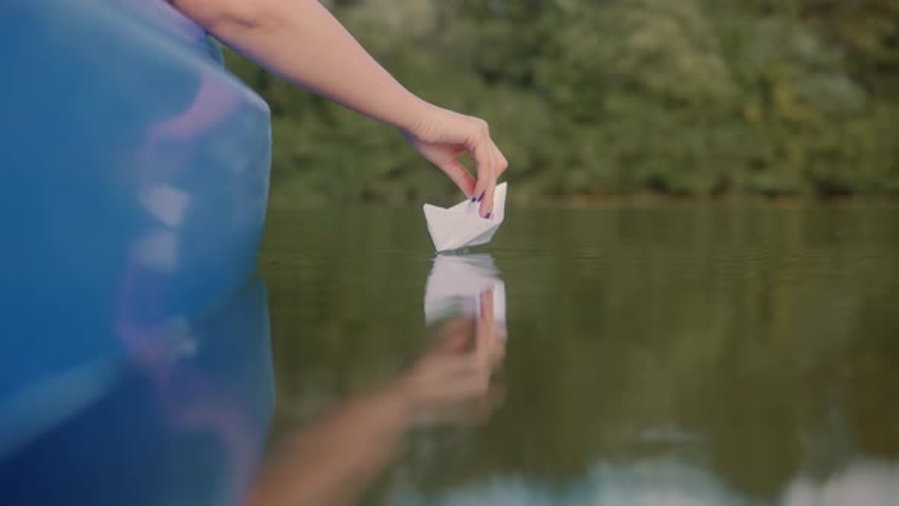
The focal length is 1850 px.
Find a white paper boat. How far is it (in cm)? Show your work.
Position in the image: (465, 223)
Edge pixels: (431, 233), (505, 209)
Size in the image = √((505 - 431)² + (233 - 209)²) = 78 px
True size ≈ 8.5 cm
Distance = focal length × true size / size in the image = 1850 × 8.5 / 78 = 201.6 cm
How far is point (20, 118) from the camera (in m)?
1.181
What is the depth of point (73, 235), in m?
1.224
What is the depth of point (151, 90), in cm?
131.4
